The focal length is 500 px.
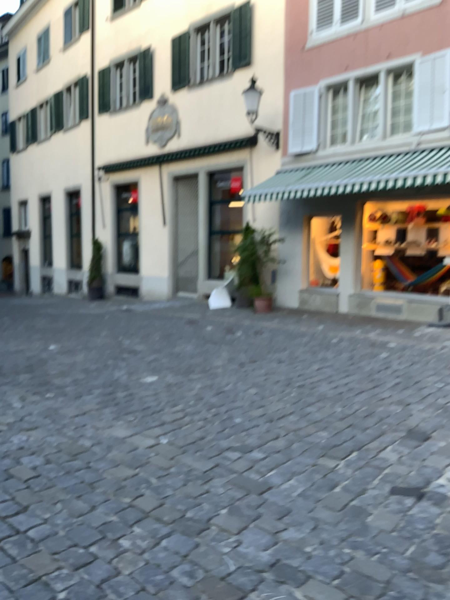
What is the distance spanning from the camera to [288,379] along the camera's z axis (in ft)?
16.3

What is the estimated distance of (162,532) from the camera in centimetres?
227

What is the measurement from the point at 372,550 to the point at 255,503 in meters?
0.61

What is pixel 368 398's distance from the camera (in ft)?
14.4

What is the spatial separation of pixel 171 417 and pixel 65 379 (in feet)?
4.66

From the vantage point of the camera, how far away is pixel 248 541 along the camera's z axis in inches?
87.4

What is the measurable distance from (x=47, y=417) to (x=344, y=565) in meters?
2.43

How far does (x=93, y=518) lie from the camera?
2363mm

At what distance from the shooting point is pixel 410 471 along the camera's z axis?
2967mm

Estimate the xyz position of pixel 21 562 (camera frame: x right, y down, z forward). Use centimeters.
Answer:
(-80, 106, 199)

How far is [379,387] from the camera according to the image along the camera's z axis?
4777 millimetres

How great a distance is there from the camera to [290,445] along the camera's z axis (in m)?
3.33

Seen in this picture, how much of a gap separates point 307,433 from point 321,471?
23.3 inches

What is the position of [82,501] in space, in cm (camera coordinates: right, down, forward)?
(-71, 104, 251)

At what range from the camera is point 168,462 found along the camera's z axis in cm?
302

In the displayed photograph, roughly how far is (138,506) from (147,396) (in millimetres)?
1876

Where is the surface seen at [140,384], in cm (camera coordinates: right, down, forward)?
(-77, 84, 469)
